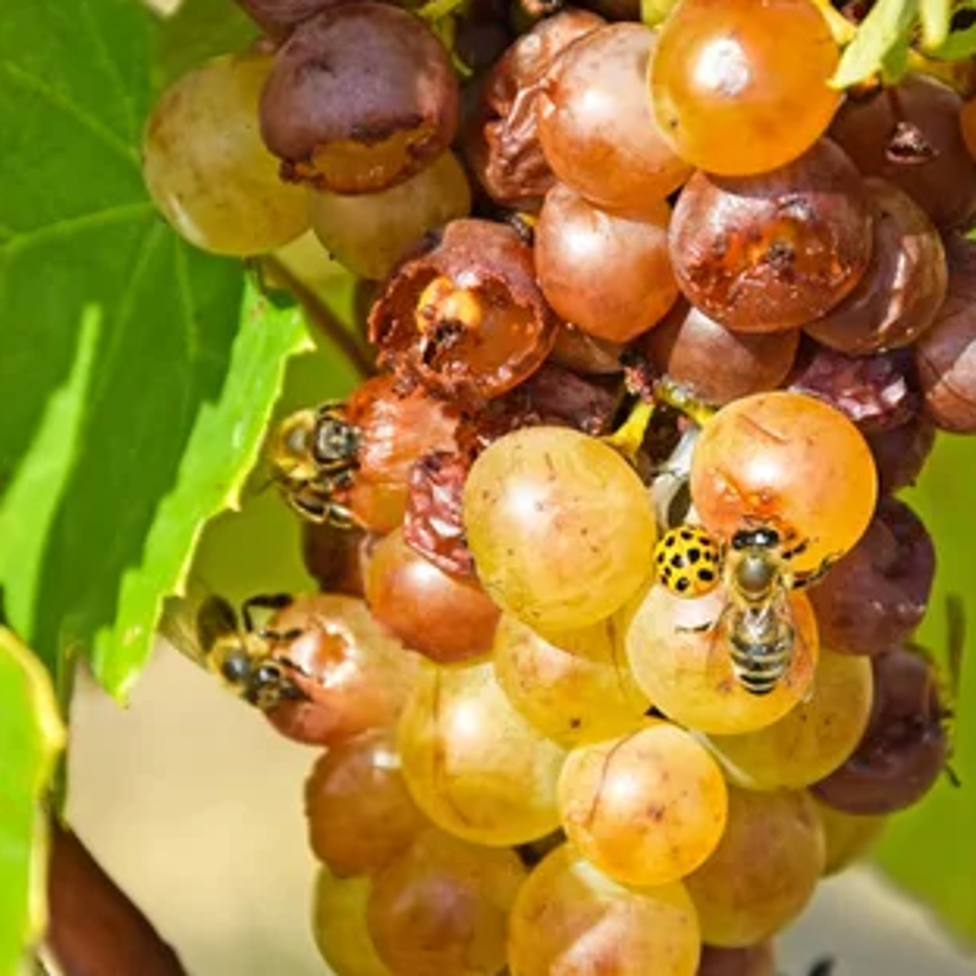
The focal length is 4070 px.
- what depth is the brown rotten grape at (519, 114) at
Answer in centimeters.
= 31.3
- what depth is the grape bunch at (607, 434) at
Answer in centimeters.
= 31.8
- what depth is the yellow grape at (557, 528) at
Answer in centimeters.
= 30.5
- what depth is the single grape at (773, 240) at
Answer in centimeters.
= 29.6
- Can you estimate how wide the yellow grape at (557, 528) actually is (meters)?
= 0.015
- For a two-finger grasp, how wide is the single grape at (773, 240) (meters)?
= 0.015
